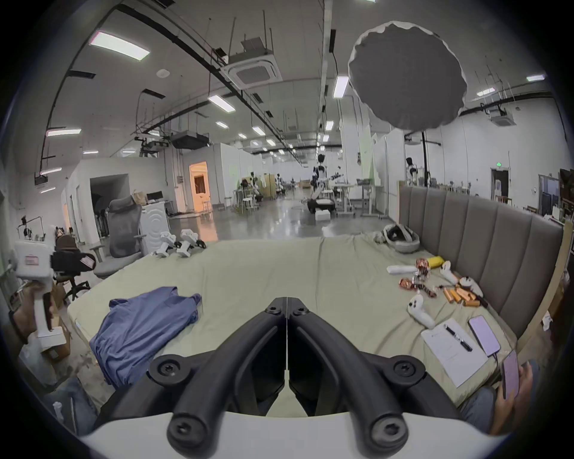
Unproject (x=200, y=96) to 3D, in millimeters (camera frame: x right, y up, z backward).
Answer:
(-3324, 5096, -4601)

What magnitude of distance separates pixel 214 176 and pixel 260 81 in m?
4.85

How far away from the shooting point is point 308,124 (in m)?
7.07

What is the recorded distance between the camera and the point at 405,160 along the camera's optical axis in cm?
212.9

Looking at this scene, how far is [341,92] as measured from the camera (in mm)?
3540

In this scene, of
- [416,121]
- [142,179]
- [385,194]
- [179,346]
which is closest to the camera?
[179,346]

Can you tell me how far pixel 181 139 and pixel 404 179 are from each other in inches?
292.98

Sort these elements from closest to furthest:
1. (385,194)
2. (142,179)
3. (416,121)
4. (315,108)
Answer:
1. (416,121)
2. (385,194)
3. (142,179)
4. (315,108)

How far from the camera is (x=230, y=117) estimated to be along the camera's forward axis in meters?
6.35

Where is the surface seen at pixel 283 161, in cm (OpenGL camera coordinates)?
(-17.0, 306.8, -720.1)

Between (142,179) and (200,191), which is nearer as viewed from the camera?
(142,179)

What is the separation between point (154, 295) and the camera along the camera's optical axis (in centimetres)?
56.1

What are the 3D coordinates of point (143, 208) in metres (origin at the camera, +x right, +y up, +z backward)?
(-2.237, 0.341, -2.027)

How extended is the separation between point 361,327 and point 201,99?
25.753 feet

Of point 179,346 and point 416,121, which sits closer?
point 179,346

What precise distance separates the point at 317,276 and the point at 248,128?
26.790ft

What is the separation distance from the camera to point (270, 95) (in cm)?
584.8

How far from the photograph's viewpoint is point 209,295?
1.972 ft

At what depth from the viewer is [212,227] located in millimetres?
4179

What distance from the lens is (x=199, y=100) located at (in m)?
4.86

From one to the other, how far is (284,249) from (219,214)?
5.46 metres

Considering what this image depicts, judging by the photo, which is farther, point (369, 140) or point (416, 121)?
point (369, 140)

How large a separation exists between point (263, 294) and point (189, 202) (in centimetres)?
792.6
